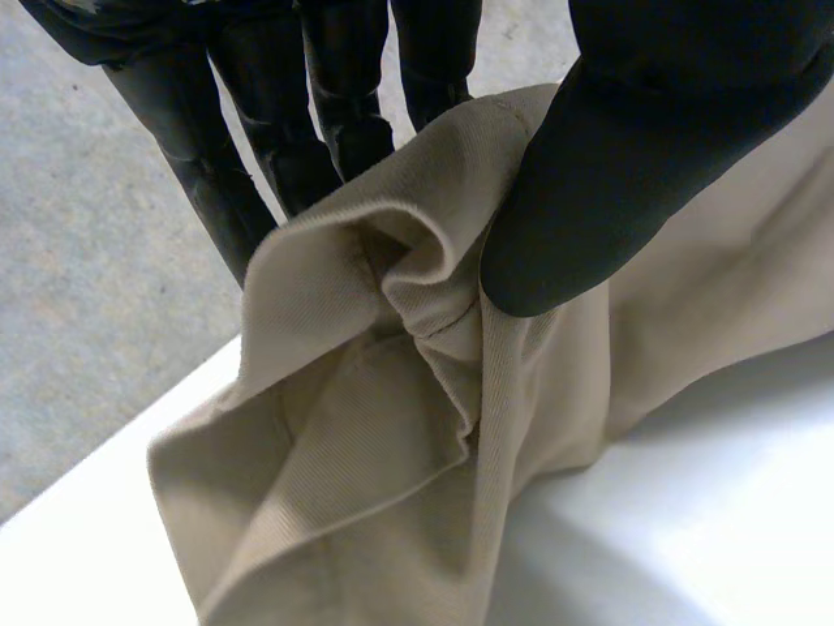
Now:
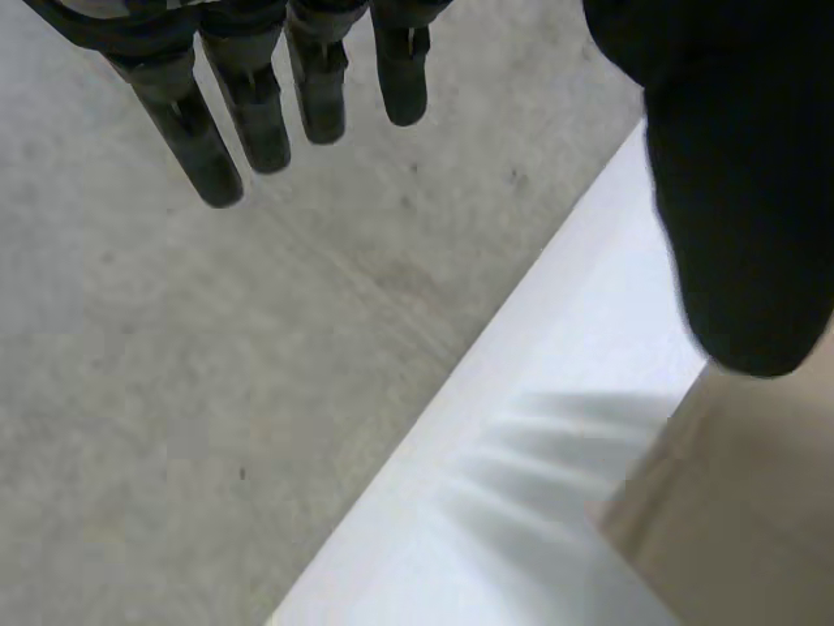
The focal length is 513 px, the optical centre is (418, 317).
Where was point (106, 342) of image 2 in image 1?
[65, 159]
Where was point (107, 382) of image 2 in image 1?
[62, 193]
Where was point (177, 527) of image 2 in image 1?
[105, 317]
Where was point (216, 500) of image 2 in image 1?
[139, 304]
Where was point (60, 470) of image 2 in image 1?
[13, 252]
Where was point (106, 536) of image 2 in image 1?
[46, 310]
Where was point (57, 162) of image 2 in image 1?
out of view
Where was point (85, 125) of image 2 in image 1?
out of view
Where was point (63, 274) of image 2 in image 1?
[32, 89]
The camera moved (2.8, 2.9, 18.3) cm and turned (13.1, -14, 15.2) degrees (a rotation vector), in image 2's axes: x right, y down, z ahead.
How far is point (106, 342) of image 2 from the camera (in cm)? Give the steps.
In image 1: (65, 159)
Lens distortion: small
Corrected for the turn = (65, 159) rotated by (-13.1, 14, -15.2) degrees = (221, 359)
Parallax in x = 221 - 106 = 115 px
Pixels from centre = 221 - 418 = -197 px
Depth = (focal length · move right - pixels from centre · move ahead) / parallax = (513 · 2.8 - (-197) · 18.3) / 115 = (1436.4 - (-3605.1)) / 115 = 5041.5 / 115 = 43.8 cm
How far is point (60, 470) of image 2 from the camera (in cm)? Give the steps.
In image 1: (13, 252)
Lens distortion: small
Corrected for the turn = (13, 252) rotated by (-13.1, 14, -15.2) degrees = (193, 450)
Parallax in x = 193 - 60 = 133 px
Pixels from centre = 193 - 418 = -225 px
Depth = (focal length · move right - pixels from centre · move ahead) / parallax = (513 · 2.8 - (-225) · 18.3) / 133 = (1436.4 - (-4117.5)) / 133 = 5553.9 / 133 = 41.8 cm
